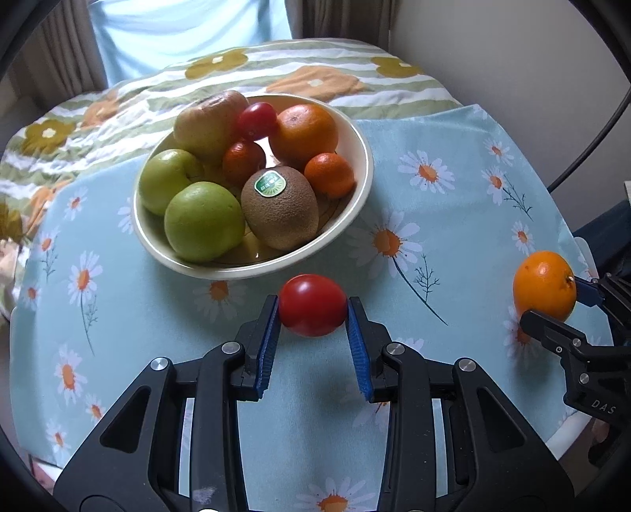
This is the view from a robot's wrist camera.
I need the width of the green sticker. Answer in millimeters. Roughly is fine.
Answer: 18
What distance separates the green sticker from the camera? Answer in millimeters. Roughly is fine.
Answer: 149
